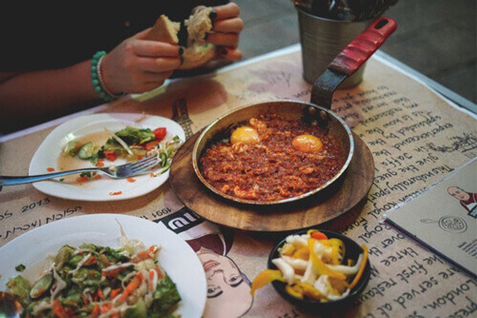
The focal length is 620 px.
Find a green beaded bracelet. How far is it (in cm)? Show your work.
Position in the image: (99, 78)
Edges: (94, 53), (106, 101)
Apparent span = sqrt((106 - 94)**2 + (101 - 53)**2) = 49 px
Real span ~ 7.4 cm
Depth = focal length * real span / apparent span = 620 * 7.4 / 49 = 93.6 cm
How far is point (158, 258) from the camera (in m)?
0.698
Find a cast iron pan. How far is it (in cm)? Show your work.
Position in the image: (304, 108)
Edges: (204, 185), (396, 26)
Apparent span = sqrt((396 - 204)**2 + (185 - 26)**2) = 249 px
Real span ~ 32.7 cm
Depth = focal length * real span / apparent span = 620 * 32.7 / 249 = 81.4 cm
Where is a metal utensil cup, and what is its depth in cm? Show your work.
Position in the image: (326, 44)
Edges: (298, 6), (344, 88)
Apparent span = sqrt((344 - 298)**2 + (88 - 6)**2) = 94 px
Real span ~ 13.8 cm
Depth = focal length * real span / apparent span = 620 * 13.8 / 94 = 91.0 cm
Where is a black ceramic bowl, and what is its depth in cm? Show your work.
Position in the image: (313, 303)
Edges: (274, 287), (368, 263)
Apparent span = sqrt((368 - 274)**2 + (287 - 263)**2) = 97 px
Real span ~ 10.0 cm
Depth = focal length * real span / apparent span = 620 * 10.0 / 97 = 63.9 cm
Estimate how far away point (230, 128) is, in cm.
83.8
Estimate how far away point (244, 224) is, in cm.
70.6
